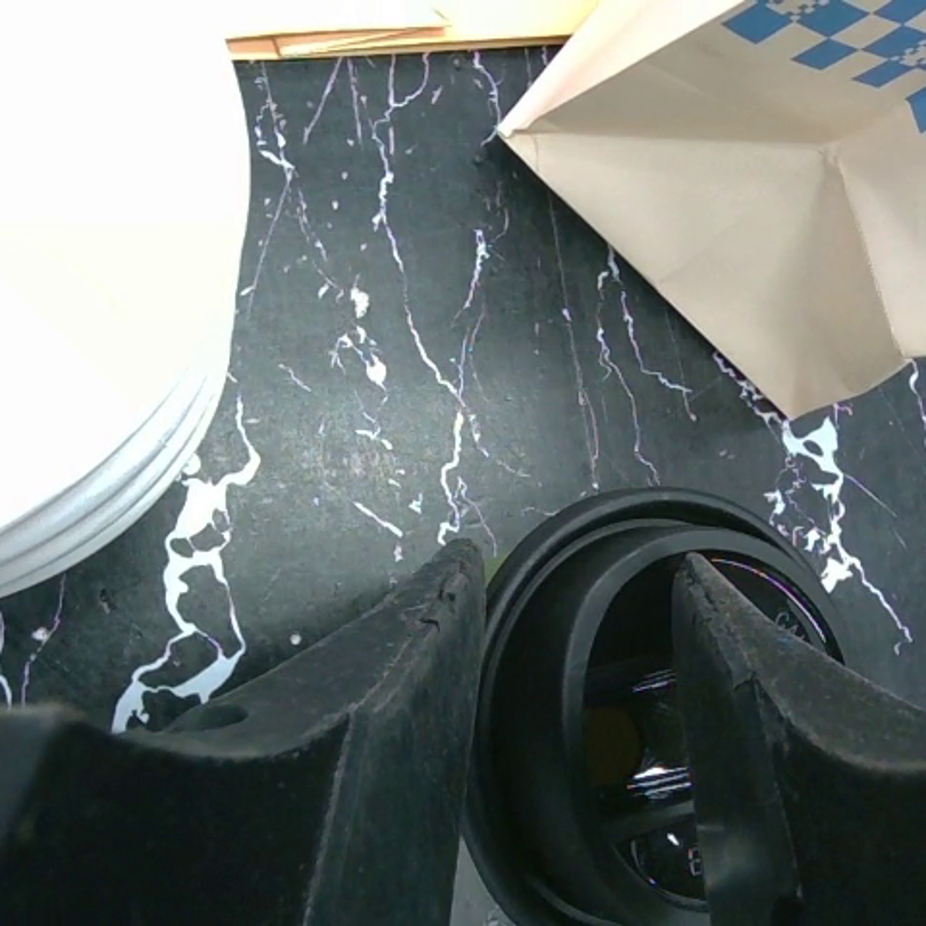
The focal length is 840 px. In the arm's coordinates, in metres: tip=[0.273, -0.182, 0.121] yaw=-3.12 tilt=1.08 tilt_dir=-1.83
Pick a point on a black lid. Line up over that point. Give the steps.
Black lid: at (618, 714)
Where the gripper would land: (577, 570)
Gap right in the picture ≈ 0.008 m
Gap up in the picture ≈ -0.025 m
Picture right, in the arm's axes = (cos(yaw), sin(yaw)) = (cos(-3.12), sin(-3.12)) = (-1.000, -0.022)
Picture up, in the arm's axes = (-sin(yaw), cos(yaw)) = (0.022, -1.000)
Move = gap right · picture right + gap up · picture up = 0.008 · (-1.000, -0.022) + (-0.025) · (0.022, -1.000) = (-0.009, 0.025) m
Target = tip + move = (0.273, -0.182) + (-0.009, 0.025) = (0.264, -0.157) m
Distance to move = √((-0.009)² + 0.025²) = 0.027 m
Already lined up (within 0.02 m)? 0.027 ≥ 0.02, so no
